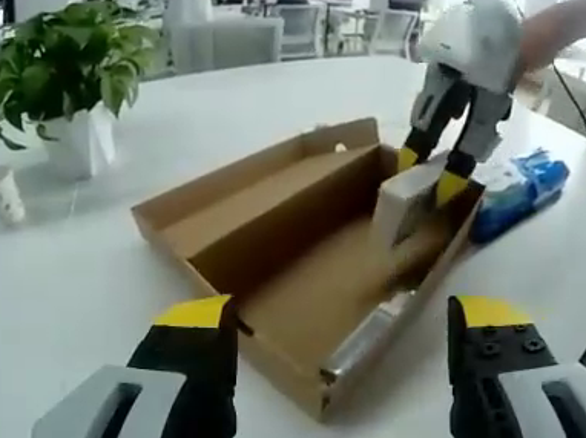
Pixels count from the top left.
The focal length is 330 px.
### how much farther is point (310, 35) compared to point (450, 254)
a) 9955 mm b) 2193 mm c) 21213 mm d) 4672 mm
b)

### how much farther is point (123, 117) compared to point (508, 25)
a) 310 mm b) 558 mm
b)

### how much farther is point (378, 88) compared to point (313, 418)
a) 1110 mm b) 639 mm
b)

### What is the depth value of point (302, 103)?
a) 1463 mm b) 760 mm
b)

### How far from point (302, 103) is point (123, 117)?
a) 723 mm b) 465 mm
b)

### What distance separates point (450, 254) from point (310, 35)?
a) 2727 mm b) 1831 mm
a)

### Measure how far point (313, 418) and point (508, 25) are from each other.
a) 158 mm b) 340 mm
b)

